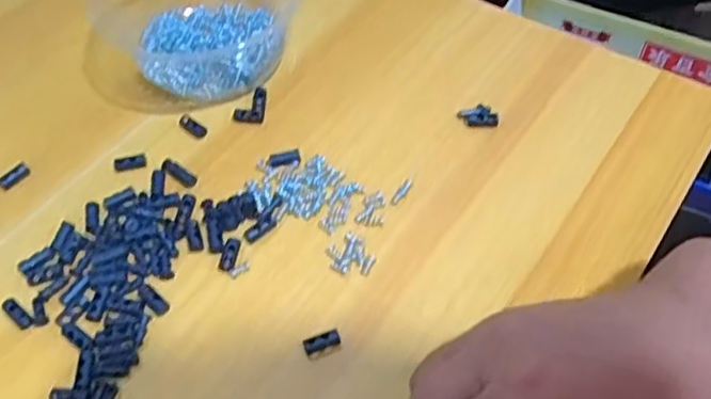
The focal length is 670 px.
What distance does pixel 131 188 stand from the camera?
39.1 centimetres

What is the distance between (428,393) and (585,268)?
13.0 cm

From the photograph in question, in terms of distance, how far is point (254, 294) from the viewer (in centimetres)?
35.0

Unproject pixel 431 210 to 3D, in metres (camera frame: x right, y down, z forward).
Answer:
(0.043, 0.006, 0.380)

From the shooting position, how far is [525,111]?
0.411 meters

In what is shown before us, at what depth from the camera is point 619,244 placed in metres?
0.359

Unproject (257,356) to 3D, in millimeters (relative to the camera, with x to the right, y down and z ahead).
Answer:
(-48, 77, 329)

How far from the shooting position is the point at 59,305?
34.9 cm

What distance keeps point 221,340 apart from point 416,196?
13.3 centimetres

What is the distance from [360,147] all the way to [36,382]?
0.214m

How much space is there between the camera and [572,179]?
0.388 meters

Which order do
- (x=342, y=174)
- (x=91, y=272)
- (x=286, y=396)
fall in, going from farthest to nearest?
1. (x=342, y=174)
2. (x=91, y=272)
3. (x=286, y=396)

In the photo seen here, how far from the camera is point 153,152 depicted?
16.06 inches

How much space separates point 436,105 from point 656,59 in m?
0.667

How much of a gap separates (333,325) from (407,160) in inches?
4.41

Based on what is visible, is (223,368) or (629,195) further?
(629,195)

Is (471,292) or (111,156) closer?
(471,292)

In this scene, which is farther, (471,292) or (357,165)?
(357,165)

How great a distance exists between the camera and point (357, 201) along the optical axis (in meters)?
0.382

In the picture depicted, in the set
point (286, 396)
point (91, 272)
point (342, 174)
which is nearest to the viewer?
point (286, 396)

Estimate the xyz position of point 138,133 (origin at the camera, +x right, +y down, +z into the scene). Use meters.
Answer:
(-0.134, -0.041, 0.417)

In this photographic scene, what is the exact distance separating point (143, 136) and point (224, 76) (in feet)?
0.209

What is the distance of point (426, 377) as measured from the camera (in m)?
0.278
